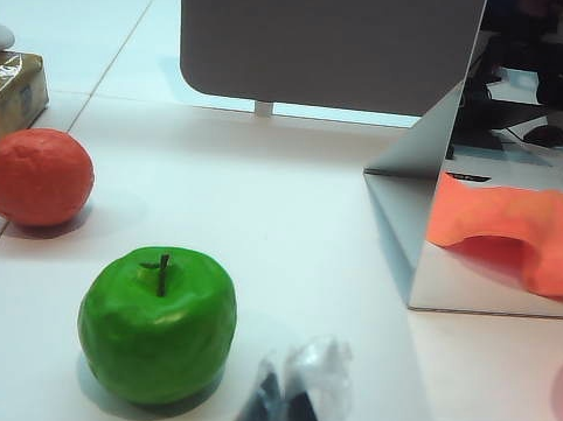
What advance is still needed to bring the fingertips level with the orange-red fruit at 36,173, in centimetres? About 25.7 cm
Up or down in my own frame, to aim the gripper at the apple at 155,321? Down
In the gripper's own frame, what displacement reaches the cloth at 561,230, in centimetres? Right: 16.5 cm, down: 12.7 cm, forward: 24.5 cm
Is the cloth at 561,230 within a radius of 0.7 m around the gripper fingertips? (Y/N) Y
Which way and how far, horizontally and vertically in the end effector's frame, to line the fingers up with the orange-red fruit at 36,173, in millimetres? Left: 197 mm, down: 90 mm
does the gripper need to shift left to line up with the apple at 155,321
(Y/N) Y
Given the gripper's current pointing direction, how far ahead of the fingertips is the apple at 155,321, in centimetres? About 12.6 cm
